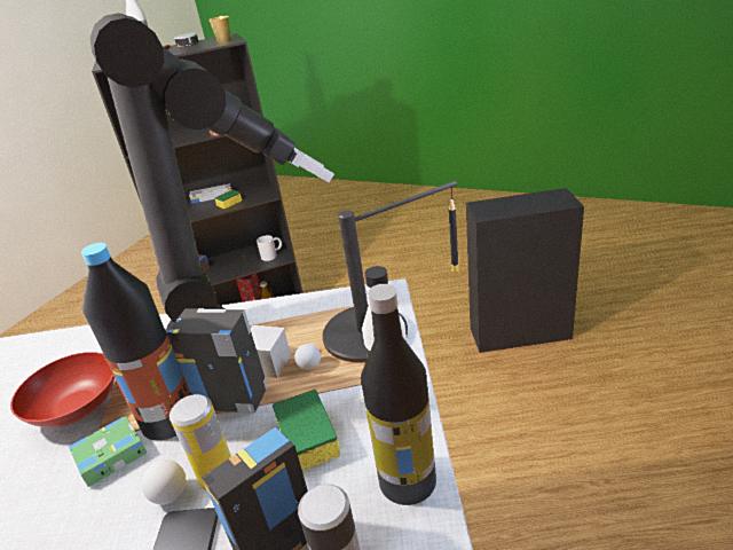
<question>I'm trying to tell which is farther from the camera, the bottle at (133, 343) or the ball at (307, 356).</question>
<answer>the ball</answer>
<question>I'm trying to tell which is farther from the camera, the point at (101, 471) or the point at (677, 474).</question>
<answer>the point at (677, 474)</answer>
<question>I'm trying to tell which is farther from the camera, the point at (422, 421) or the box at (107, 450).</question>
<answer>the box at (107, 450)</answer>
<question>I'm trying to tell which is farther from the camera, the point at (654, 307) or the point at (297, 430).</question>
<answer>the point at (654, 307)</answer>
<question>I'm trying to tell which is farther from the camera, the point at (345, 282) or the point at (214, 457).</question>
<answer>the point at (345, 282)</answer>
